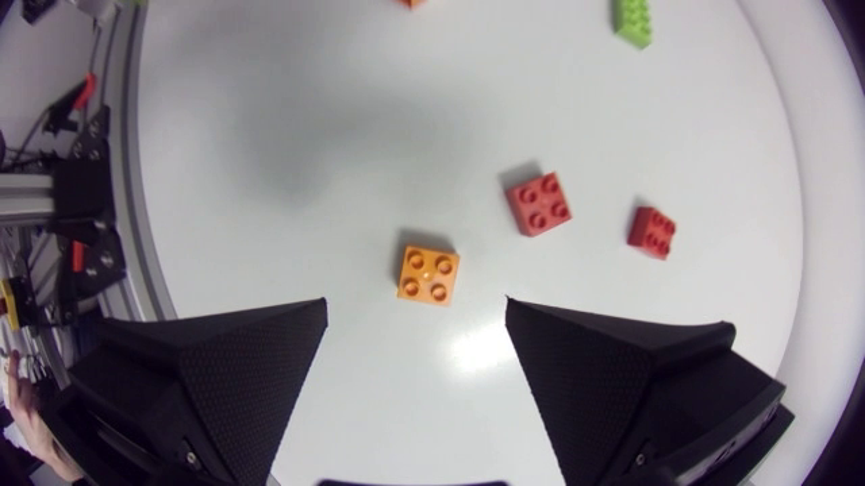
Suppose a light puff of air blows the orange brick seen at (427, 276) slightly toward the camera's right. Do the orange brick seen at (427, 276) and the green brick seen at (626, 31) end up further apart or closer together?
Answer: Closer together
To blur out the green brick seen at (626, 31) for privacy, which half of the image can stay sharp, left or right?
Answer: Left
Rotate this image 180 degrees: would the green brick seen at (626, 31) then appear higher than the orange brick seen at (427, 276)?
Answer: No
